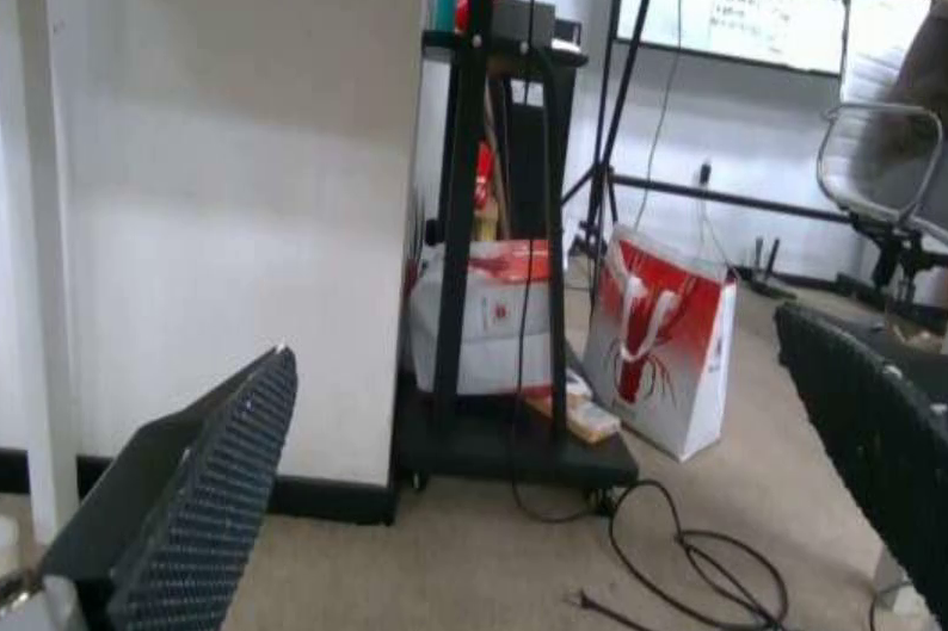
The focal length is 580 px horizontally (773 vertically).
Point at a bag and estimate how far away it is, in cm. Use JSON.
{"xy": [657, 357], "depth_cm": 121.0}
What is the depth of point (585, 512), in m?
0.987
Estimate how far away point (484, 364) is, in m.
1.008
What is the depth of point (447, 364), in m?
0.964
